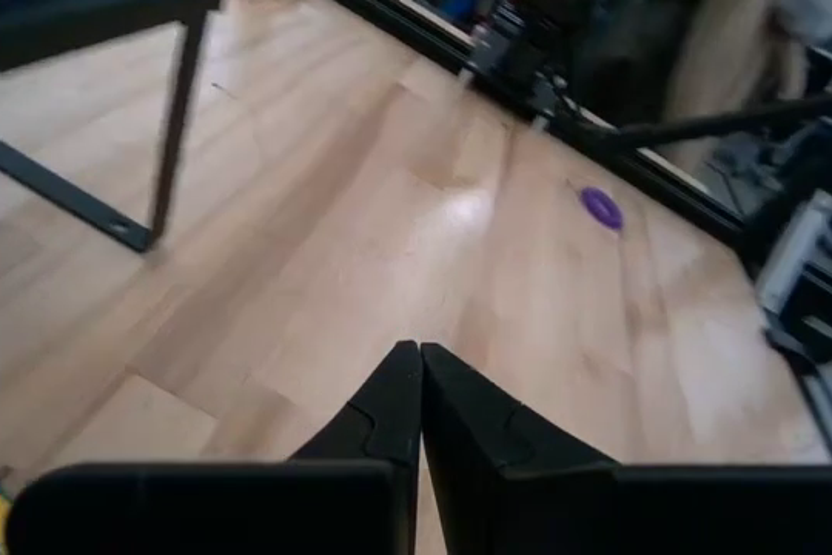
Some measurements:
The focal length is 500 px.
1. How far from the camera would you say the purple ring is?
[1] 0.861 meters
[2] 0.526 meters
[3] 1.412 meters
2
